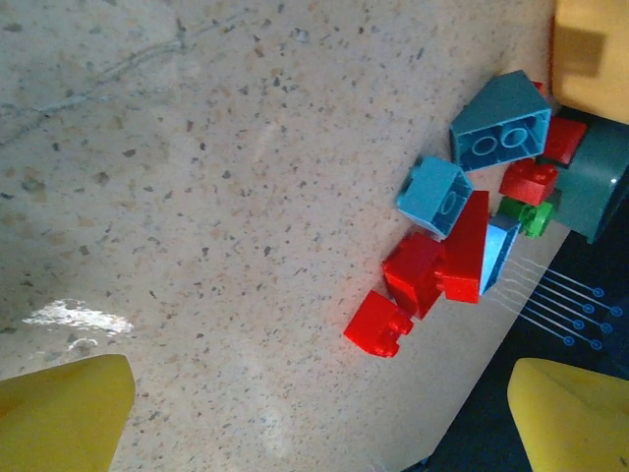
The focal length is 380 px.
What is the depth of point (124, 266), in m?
0.107
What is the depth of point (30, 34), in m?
0.073
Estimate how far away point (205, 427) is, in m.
0.168
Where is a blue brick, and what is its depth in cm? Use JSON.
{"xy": [501, 128], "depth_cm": 20.8}
